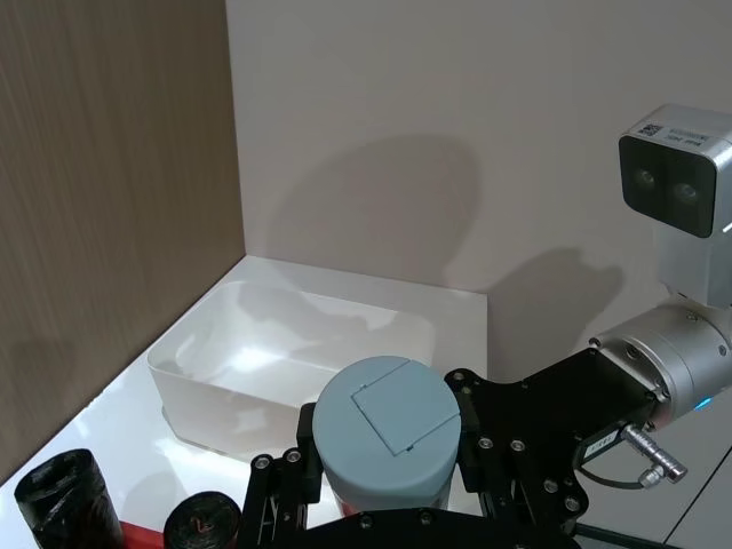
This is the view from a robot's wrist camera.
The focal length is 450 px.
the point at (208, 324) distance from viewpoint - 59.6 cm.
the point at (406, 324) z-depth - 59.7 cm.
more remote of the point at (638, 422) and the point at (233, 206) - The point at (233, 206).
true distance the point at (406, 324) to the point at (638, 422) - 38.5 cm.
measured distance the point at (208, 324) to the point at (157, 448) - 15.9 cm.
sensor-to-point at (375, 329) distance - 61.2 cm.
distance from camera to the point at (681, 58) - 62.9 cm.
